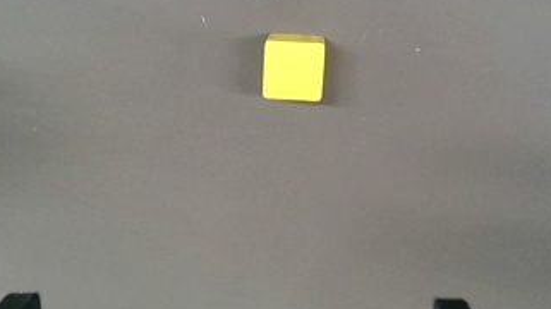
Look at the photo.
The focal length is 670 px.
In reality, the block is 5.1 cm wide.
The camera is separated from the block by 55.0 cm.
